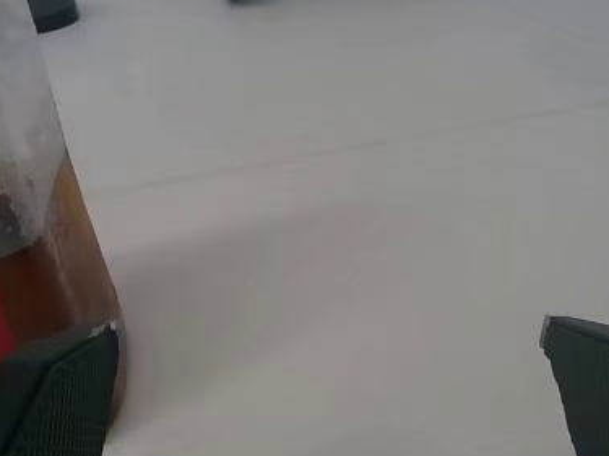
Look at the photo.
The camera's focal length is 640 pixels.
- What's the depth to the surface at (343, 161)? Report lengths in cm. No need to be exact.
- 29 centimetres
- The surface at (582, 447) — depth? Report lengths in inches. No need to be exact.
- 4 inches
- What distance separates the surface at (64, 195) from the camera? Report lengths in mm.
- 160 millimetres
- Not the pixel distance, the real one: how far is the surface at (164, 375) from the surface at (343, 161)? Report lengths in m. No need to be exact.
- 0.14 metres
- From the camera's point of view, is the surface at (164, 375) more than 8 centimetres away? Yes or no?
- Yes
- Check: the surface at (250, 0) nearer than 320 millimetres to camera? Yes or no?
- No
